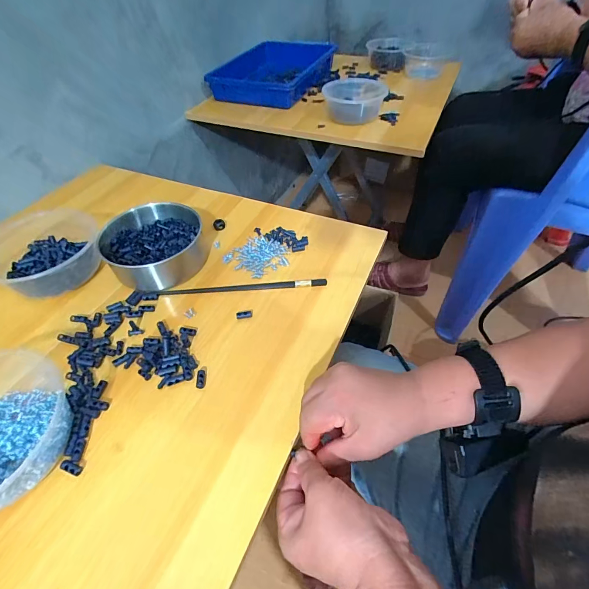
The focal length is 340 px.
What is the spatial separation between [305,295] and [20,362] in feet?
1.067

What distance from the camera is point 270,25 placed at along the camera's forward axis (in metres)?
1.152

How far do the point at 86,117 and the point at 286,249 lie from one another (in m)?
0.446

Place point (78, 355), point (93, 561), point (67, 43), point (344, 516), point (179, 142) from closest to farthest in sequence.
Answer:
1. point (344, 516)
2. point (93, 561)
3. point (78, 355)
4. point (67, 43)
5. point (179, 142)

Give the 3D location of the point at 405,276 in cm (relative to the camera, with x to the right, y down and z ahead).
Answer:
(33.0, -5.2, 100.1)

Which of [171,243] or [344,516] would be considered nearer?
[344,516]

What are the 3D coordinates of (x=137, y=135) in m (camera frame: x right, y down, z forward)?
(-0.322, -0.327, 0.693)

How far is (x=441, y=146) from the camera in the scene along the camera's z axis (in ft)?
2.378

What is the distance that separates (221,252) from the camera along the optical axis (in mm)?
479

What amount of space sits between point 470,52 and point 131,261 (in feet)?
4.453

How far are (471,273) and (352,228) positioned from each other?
467 mm

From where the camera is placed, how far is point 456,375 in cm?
28.2

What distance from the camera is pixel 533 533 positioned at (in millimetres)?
205

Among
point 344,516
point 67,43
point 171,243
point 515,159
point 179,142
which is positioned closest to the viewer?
point 344,516

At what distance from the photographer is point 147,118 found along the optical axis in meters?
0.707

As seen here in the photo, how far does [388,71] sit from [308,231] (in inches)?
25.86

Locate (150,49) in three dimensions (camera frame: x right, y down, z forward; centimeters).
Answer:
(-27.9, -47.7, 65.6)

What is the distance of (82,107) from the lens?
0.579 metres

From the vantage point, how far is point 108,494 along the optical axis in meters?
0.285

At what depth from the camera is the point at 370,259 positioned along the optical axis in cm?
46.2

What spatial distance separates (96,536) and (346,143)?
0.721m

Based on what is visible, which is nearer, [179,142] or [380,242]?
[380,242]
